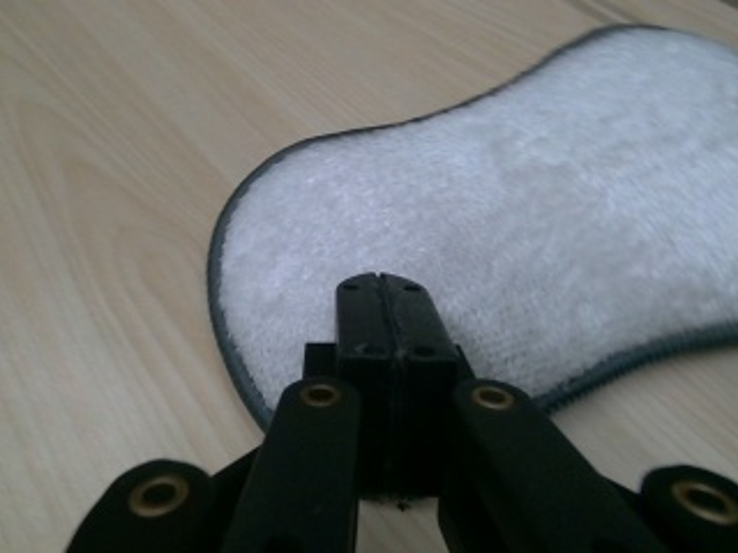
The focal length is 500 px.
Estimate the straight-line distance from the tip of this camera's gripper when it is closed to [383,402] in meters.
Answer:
0.038

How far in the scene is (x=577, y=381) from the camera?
0.127m

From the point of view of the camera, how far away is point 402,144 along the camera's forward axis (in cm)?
16.1

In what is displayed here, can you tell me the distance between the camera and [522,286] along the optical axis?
13.8cm

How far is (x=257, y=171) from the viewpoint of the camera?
15.9 centimetres

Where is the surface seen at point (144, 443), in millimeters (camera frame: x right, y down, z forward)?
(-58, 43, 124)

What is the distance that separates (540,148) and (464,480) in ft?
0.391

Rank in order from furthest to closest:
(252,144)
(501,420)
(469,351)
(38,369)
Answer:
1. (252,144)
2. (38,369)
3. (469,351)
4. (501,420)

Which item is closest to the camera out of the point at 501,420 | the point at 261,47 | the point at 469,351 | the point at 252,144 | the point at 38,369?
the point at 501,420

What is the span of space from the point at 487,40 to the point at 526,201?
70 millimetres

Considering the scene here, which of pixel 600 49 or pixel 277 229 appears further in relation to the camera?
pixel 600 49

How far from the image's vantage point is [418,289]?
0.330 feet

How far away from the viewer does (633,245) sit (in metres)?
0.143

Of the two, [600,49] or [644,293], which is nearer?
[644,293]

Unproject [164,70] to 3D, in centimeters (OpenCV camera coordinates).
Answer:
(-7.8, -7.9, 18.4)

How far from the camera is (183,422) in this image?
126 mm

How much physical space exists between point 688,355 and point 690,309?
1.2cm

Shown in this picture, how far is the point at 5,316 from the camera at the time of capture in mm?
141

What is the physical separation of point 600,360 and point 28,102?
214mm

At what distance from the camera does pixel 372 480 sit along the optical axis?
7.9 centimetres

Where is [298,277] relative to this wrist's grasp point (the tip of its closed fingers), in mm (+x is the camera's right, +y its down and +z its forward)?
(-19, -6, 26)

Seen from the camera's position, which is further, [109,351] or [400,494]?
[109,351]

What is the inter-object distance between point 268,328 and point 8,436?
7.6 centimetres

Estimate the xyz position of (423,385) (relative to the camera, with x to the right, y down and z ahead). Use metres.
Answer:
(0.008, 0.016, 0.076)

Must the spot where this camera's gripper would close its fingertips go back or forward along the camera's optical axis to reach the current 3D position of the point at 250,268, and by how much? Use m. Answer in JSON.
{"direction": "forward", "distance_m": 0.030}

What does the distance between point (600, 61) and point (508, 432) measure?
15.6 cm

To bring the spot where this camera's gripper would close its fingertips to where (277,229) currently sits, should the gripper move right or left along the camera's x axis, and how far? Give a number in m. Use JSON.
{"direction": "left", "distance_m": 0.026}
